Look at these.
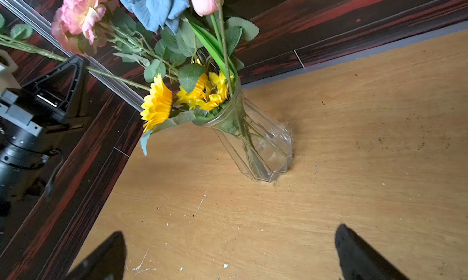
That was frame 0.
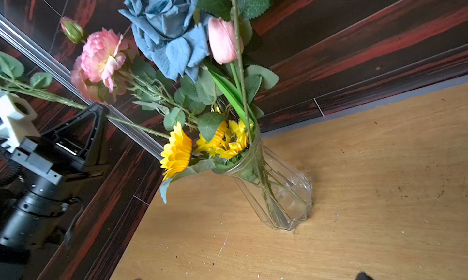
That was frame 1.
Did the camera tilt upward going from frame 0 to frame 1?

yes

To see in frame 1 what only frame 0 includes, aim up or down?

down

